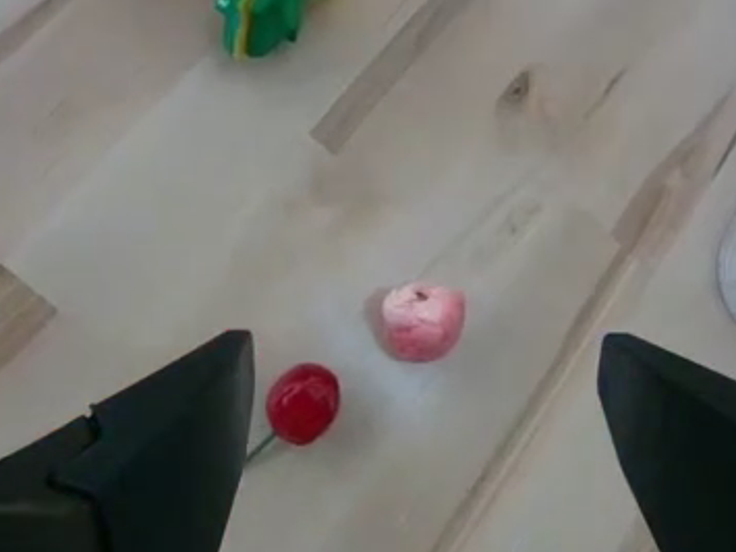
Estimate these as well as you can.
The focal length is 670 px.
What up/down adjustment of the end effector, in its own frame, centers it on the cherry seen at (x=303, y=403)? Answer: down 60 millimetres
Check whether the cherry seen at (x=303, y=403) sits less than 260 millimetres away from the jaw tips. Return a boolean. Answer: true
